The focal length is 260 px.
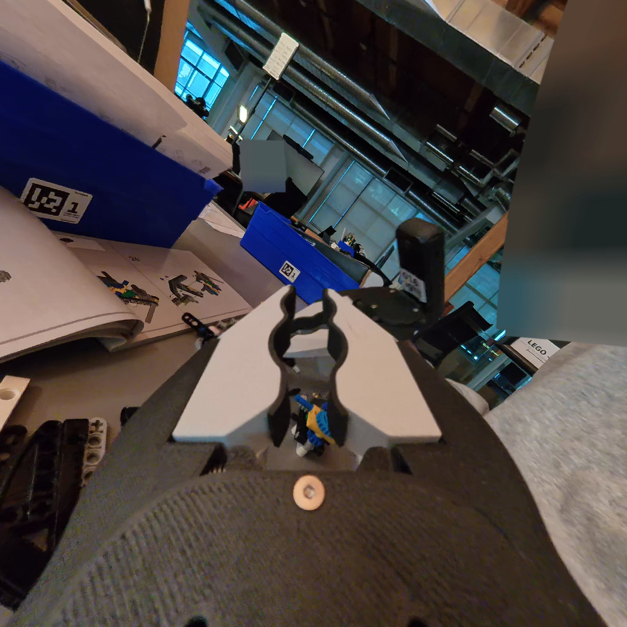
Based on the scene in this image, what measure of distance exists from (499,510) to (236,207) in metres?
2.714

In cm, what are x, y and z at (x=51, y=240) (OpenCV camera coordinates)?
(-16.2, -4.5, 16.3)

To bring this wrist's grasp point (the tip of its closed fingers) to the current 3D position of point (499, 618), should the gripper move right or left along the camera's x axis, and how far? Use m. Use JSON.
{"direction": "right", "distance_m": 0.026}

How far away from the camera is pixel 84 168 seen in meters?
0.193

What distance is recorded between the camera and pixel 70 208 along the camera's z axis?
0.686 ft

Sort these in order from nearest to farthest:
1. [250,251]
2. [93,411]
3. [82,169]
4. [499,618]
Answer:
[499,618] < [93,411] < [82,169] < [250,251]

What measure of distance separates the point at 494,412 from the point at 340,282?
329mm

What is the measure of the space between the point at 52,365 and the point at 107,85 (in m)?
0.174

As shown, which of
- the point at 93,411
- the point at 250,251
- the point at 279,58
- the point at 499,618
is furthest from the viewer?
the point at 279,58

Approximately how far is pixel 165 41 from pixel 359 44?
15.680 feet

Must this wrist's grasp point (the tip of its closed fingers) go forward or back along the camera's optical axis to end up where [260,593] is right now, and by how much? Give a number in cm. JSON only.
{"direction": "back", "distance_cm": 11.4}

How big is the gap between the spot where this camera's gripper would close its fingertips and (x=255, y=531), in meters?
0.120

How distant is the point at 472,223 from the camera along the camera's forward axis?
14.164 feet

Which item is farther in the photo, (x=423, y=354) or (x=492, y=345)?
(x=492, y=345)

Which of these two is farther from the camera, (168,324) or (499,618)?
(168,324)

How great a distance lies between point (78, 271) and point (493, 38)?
3074mm

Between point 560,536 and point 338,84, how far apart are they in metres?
5.551

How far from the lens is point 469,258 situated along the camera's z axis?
262.4 centimetres

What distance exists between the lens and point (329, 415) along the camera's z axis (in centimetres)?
8.1

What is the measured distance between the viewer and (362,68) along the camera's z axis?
3.978 meters

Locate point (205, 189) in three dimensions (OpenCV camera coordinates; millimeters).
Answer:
(-120, -137, 292)

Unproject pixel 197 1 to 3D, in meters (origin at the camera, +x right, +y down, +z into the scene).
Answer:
(-2.184, -5.861, 4.936)

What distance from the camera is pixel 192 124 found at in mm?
241

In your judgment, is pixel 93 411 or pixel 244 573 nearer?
pixel 244 573

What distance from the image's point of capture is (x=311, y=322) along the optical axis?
26.5 cm

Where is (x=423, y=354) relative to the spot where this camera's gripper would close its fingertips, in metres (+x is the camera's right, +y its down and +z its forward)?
(0.755, 0.297, 1.660)

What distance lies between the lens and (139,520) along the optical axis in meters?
0.047
